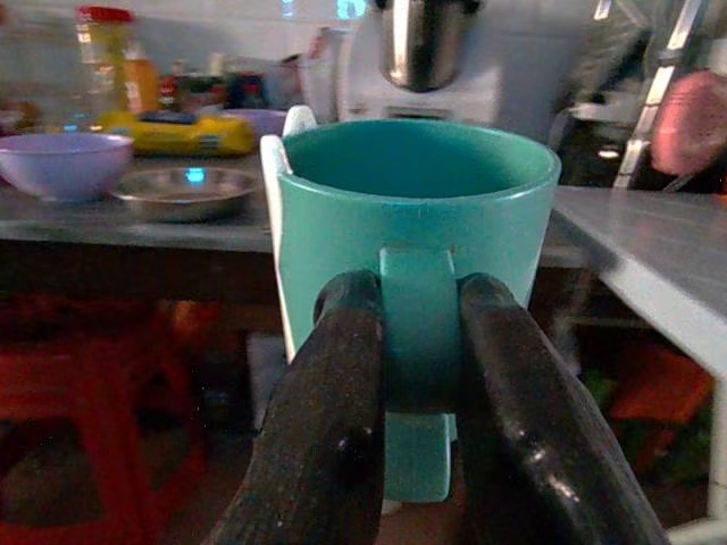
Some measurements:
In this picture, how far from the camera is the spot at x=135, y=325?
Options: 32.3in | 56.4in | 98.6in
32.3in
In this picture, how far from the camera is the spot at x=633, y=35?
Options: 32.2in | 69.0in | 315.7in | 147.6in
32.2in
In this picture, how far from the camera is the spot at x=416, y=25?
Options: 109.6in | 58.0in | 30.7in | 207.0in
30.7in
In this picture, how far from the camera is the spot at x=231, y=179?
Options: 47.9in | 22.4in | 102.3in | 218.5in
22.4in
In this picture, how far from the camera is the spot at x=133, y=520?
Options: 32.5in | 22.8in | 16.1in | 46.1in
32.5in
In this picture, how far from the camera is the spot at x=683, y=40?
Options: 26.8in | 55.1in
26.8in
